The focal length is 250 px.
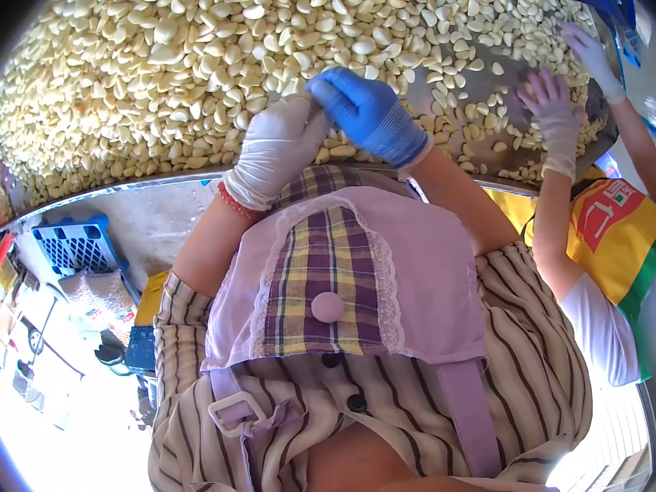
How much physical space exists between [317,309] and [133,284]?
9.220 feet

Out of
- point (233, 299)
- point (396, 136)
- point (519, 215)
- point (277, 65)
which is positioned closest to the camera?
point (233, 299)

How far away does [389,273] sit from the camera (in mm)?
165

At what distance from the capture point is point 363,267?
6.66 inches

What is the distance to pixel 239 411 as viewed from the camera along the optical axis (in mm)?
129

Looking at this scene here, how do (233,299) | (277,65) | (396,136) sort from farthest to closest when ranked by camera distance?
1. (277,65)
2. (396,136)
3. (233,299)

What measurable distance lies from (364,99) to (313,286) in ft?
0.58

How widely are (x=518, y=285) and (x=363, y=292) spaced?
18.1 centimetres

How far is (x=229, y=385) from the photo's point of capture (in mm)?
137

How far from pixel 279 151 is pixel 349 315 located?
15.8cm

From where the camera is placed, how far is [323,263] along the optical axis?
16.8cm

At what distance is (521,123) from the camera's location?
1.170 ft

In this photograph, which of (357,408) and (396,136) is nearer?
(357,408)

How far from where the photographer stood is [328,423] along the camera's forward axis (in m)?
0.12

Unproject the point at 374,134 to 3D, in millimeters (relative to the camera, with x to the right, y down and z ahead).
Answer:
(43, -107, 222)

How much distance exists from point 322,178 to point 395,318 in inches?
7.79

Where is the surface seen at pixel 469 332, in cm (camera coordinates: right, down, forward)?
(9.1, 5.5, 13.7)

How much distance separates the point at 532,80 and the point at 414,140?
37.6cm

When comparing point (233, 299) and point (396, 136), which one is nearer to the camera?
point (233, 299)

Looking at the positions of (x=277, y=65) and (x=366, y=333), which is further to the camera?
(x=277, y=65)

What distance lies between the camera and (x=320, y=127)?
23.2cm

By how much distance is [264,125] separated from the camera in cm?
21.7

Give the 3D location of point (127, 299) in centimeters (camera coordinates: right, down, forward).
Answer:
(-208.9, 52.6, 194.3)
